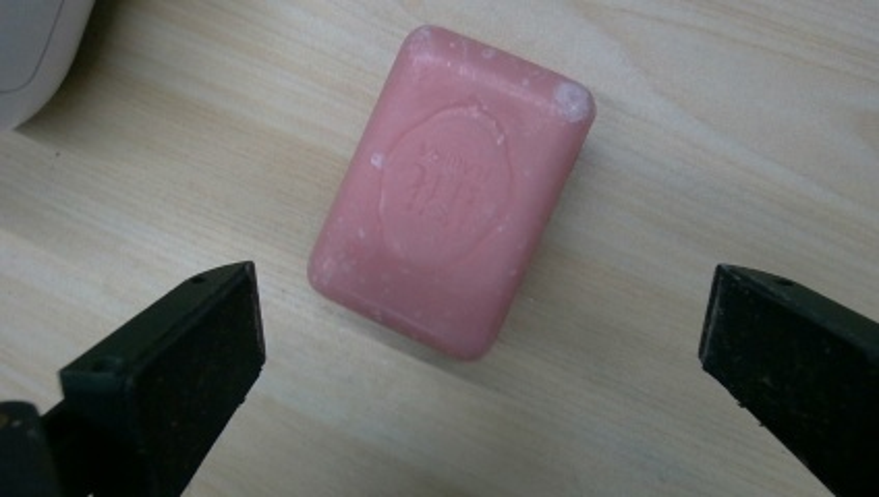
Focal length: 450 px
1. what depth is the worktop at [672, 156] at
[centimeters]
13.3 cm
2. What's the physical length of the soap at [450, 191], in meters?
0.075 m
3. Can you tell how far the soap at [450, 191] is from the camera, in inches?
4.4 in
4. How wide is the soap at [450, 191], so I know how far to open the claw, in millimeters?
51 mm
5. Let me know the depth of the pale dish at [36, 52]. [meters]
0.119 m
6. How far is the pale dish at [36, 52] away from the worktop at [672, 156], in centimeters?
17.8 cm
